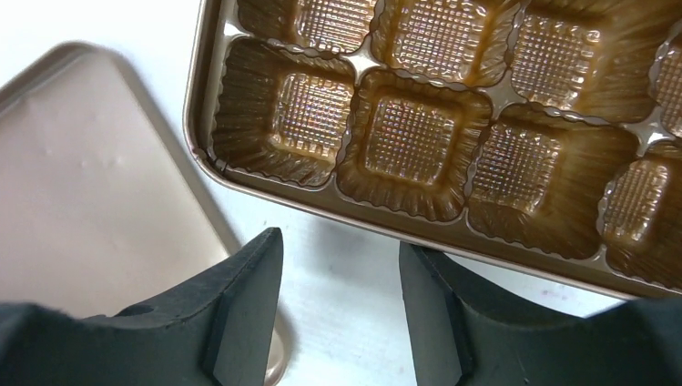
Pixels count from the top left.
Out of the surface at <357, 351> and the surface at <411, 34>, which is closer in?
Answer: the surface at <411, 34>
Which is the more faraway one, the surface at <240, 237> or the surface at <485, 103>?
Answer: the surface at <240, 237>
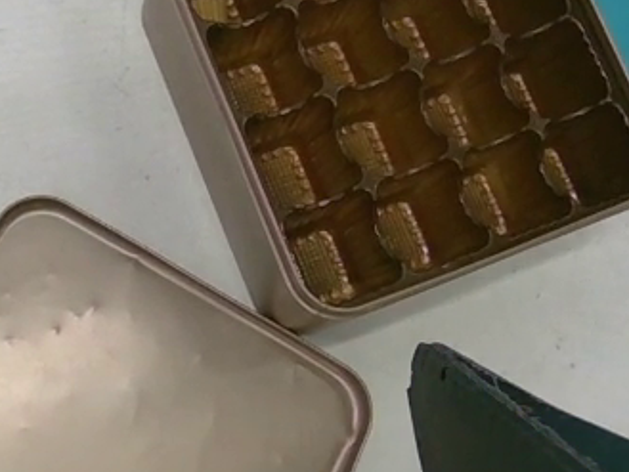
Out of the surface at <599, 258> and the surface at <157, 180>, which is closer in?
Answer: the surface at <157, 180>
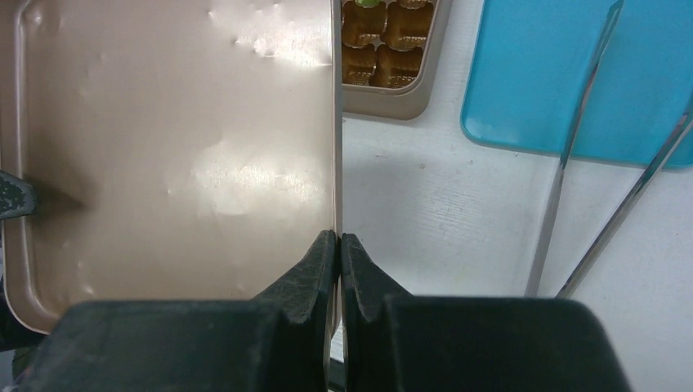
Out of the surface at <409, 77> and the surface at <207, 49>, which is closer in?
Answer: the surface at <207, 49>
